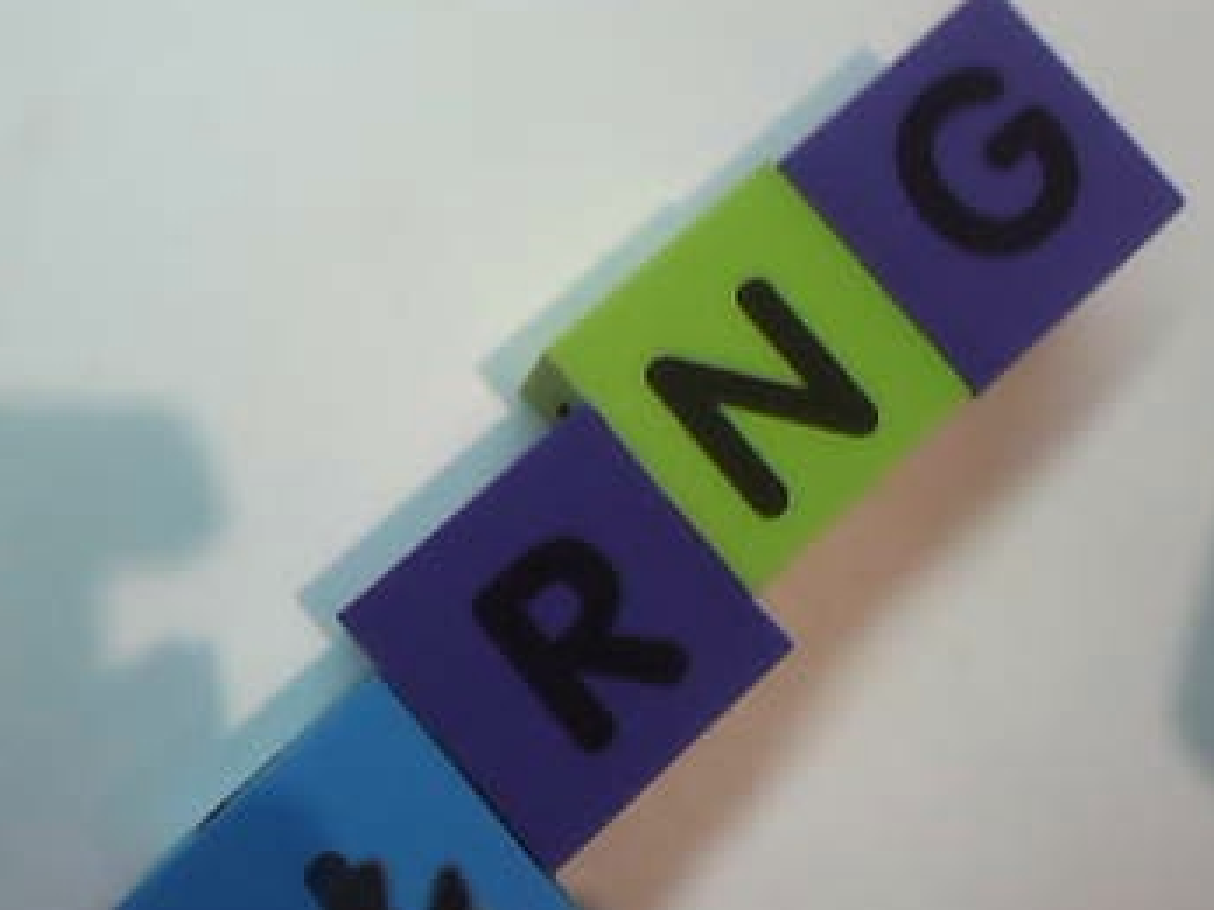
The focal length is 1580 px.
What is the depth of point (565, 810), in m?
0.237
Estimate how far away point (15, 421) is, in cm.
28.7
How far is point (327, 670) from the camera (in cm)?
28.6
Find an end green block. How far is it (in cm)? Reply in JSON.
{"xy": [764, 379], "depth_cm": 25.2}
